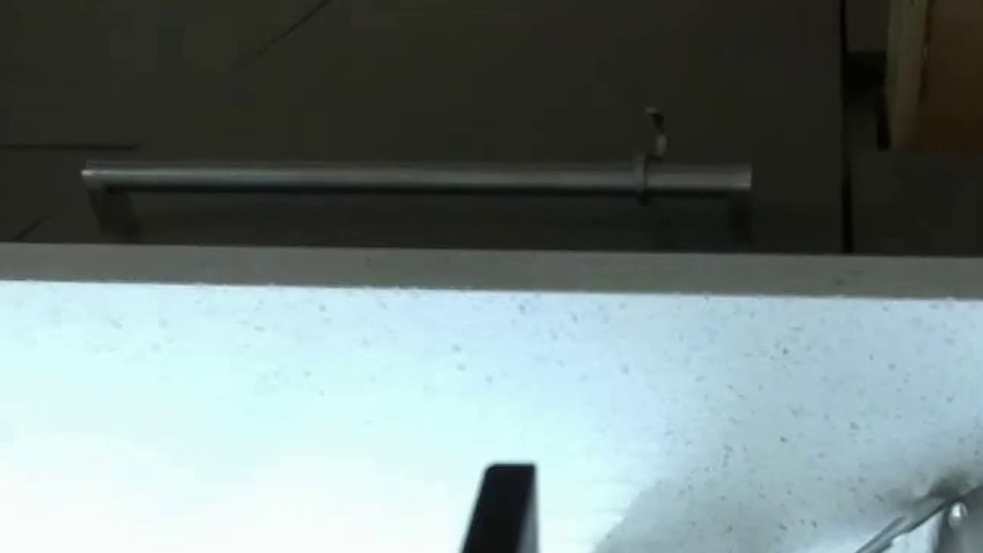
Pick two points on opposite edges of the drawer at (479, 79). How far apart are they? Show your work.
True span ≈ 40.3 cm
Edges: (234, 79), (839, 79)
Span in pixels = 839 - 234 = 605 px
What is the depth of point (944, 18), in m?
0.67
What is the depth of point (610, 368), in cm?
47.7
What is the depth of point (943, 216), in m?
0.53
